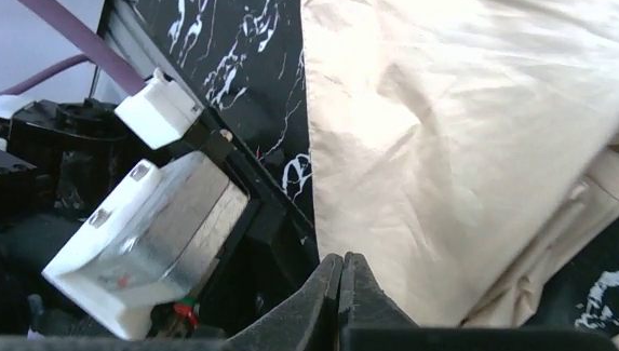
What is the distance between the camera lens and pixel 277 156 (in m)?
0.370

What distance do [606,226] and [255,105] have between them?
11.08 inches

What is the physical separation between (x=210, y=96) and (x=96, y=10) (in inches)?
11.92

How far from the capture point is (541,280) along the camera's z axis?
19.6cm

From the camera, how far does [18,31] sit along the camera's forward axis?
2.020 feet

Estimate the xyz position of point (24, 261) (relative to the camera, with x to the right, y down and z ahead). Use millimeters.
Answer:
(-120, 37, 211)

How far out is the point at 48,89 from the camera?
67.0 cm

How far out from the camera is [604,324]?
7.33 inches

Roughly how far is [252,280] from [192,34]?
34.1 centimetres

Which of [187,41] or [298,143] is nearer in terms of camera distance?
[298,143]

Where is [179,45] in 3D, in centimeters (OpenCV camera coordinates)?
(-13.0, -13.2, 50.8)

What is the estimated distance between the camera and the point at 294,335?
80mm

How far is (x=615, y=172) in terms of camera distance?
0.592ft

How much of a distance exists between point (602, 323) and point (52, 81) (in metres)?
0.694

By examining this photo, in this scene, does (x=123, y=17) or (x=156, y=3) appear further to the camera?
(x=123, y=17)

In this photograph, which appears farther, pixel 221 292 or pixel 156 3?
pixel 156 3

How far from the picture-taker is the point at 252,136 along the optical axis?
0.398m

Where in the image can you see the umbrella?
(490, 106)
